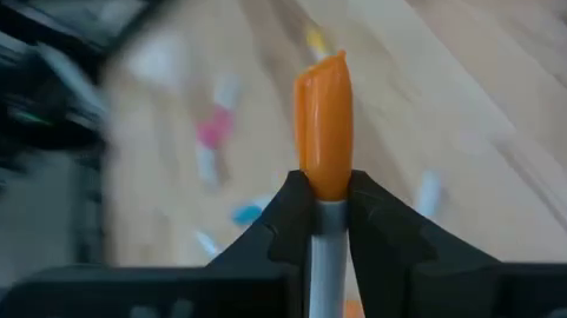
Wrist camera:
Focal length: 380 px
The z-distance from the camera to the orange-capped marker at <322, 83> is 9 centimetres.
